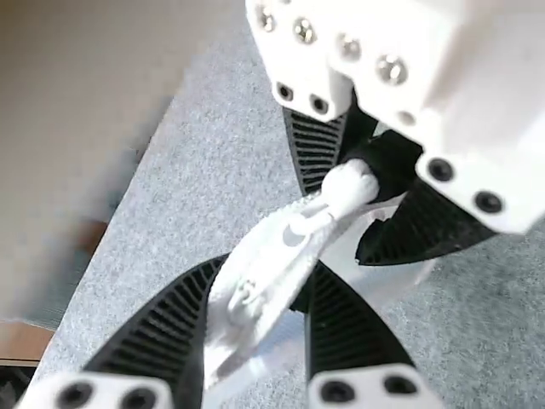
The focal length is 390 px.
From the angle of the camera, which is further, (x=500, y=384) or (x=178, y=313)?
(x=500, y=384)

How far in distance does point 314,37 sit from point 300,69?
1.3 cm

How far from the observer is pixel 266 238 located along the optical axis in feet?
0.390

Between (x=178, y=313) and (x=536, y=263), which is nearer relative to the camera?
(x=178, y=313)

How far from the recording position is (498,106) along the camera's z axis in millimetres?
81

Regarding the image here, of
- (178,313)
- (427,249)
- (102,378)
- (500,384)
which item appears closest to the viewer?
(102,378)

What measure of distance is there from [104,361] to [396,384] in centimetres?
6.0

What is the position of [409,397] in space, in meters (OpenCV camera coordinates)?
(0.027, 0.037, 0.073)

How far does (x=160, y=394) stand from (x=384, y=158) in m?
0.087

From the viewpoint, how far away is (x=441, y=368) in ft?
0.894

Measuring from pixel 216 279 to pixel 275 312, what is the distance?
0.020 meters

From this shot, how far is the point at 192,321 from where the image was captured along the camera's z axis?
0.098m

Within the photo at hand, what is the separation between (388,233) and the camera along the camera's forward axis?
0.473 feet

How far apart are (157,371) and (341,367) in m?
0.039

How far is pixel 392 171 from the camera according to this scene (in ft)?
0.392

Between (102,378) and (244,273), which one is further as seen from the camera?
(244,273)

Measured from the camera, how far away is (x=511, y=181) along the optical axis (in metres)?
0.090

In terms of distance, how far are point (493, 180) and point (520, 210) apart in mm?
10

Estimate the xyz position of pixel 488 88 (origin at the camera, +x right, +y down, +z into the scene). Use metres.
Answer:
(0.045, -0.023, 0.079)

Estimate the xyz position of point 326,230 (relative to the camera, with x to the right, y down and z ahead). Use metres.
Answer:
(0.019, 0.009, 0.114)

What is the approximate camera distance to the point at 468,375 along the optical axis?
0.857 ft

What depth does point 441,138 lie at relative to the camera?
3.53 inches

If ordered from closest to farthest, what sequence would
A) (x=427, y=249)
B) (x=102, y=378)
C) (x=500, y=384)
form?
(x=102, y=378), (x=427, y=249), (x=500, y=384)
